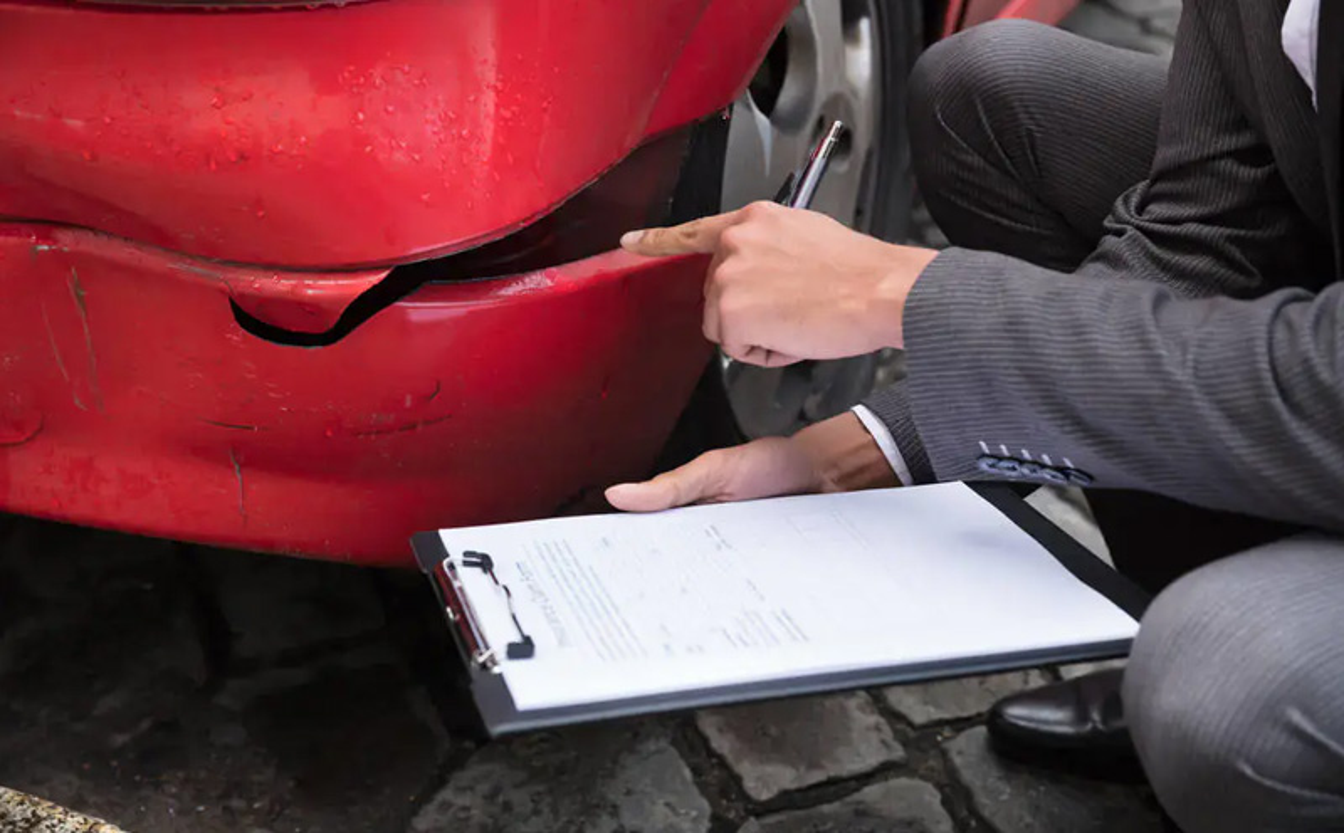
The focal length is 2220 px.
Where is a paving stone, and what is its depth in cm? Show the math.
Pixel: (800, 741)
Edge pixels: (709, 744), (896, 739)
Apparent span = √((896 − 709)² + (744 − 739)²) = 187 px
Real span ≈ 10.9 cm
Depth = focal length × real span / apparent span = 2220 × 10.9 / 187 = 129.4 cm
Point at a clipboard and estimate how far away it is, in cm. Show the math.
Pixel: (679, 701)
Edge pixels: (462, 655), (1148, 600)
Apparent span = √((1148 − 462)² + (655 − 600)²) = 688 px
Real span ≈ 30.6 cm
Depth = focal length × real span / apparent span = 2220 × 30.6 / 688 = 98.7 cm
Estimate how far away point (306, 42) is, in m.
1.012
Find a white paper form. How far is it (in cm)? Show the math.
Pixel: (773, 595)
Edge pixels: (476, 605), (1121, 610)
Apparent span = √((1121 − 476)² + (610 − 605)²) = 645 px
Real span ≈ 30.0 cm
Depth = focal length × real span / apparent span = 2220 × 30.0 / 645 = 103.3 cm
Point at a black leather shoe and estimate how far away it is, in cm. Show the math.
Pixel: (1069, 728)
Edge pixels: (988, 717), (1129, 738)
Apparent span = √((1129 − 988)² + (738 − 717)²) = 143 px
Real span ≈ 8.3 cm
Depth = focal length × real span / apparent span = 2220 × 8.3 / 143 = 128.9 cm
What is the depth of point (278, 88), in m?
1.016
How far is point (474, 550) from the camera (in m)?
1.045
